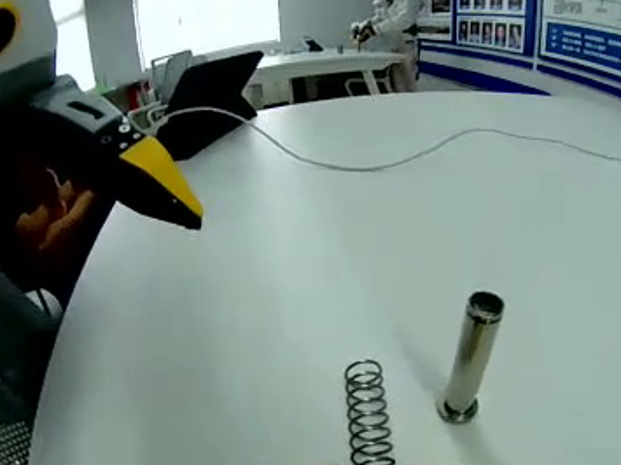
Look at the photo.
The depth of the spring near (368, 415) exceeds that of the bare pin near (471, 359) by 2.8 cm.
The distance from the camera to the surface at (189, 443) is 12.9 cm.
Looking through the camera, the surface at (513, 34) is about 238.7 cm away.
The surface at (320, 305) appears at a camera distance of 19.2 cm.
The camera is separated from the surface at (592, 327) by 14.7 cm.
